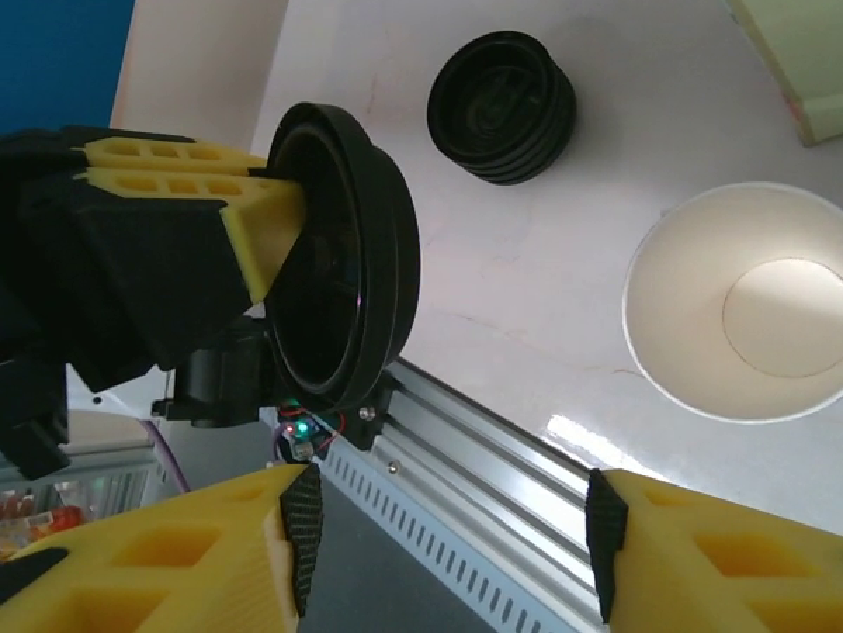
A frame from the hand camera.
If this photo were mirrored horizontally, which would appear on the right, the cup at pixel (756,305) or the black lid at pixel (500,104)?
the black lid
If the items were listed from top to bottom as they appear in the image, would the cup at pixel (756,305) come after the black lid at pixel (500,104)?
yes
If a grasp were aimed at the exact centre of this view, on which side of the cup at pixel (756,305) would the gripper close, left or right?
left
